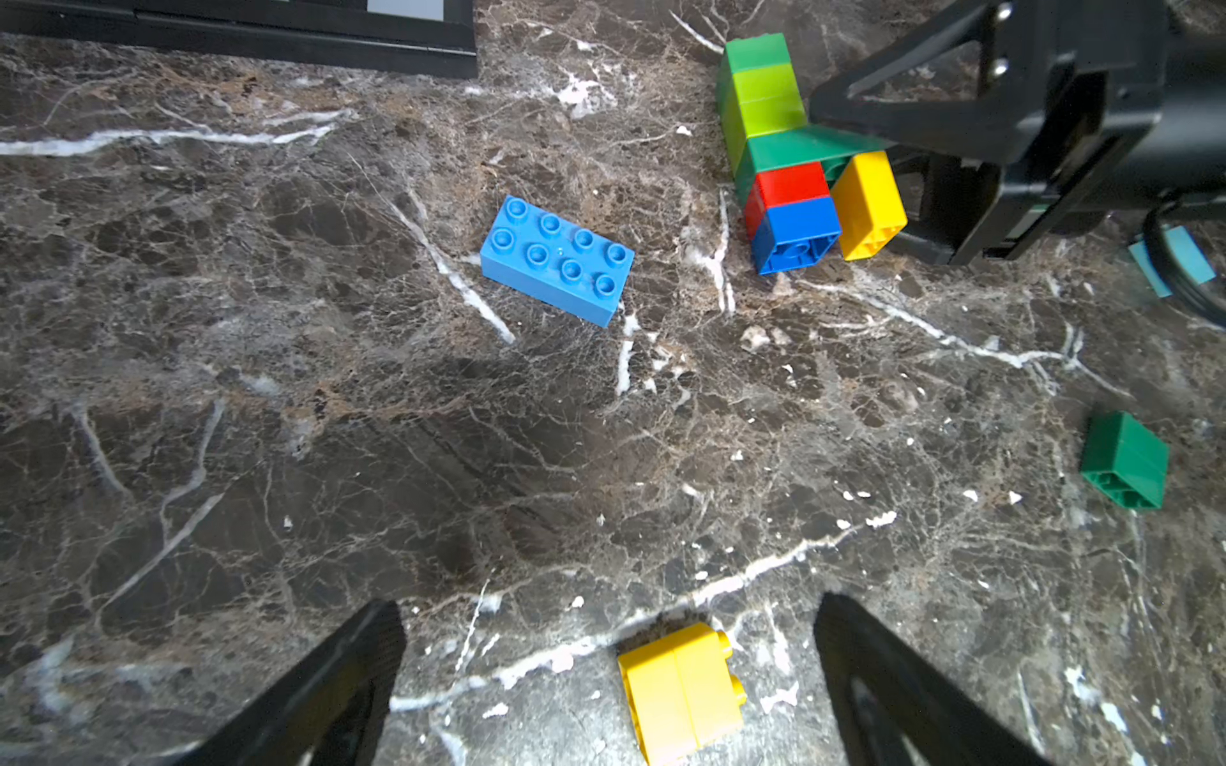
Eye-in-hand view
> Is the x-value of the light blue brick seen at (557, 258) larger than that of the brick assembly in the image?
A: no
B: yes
A
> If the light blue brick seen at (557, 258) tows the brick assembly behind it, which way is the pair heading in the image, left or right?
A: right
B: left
B
